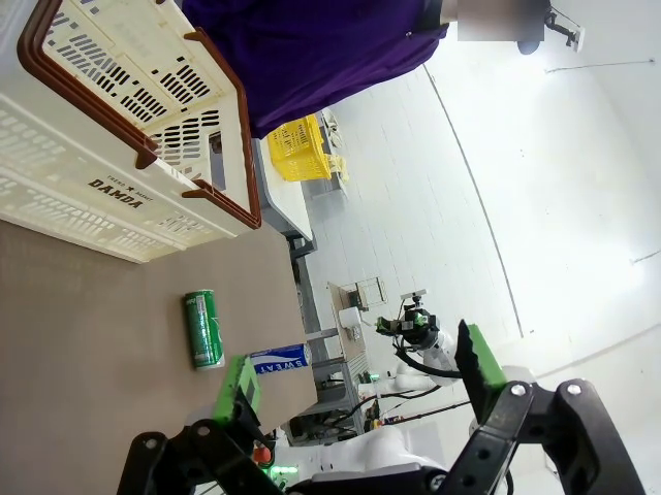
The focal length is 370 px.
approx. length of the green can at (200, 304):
13 cm.
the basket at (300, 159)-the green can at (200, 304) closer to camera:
The green can.
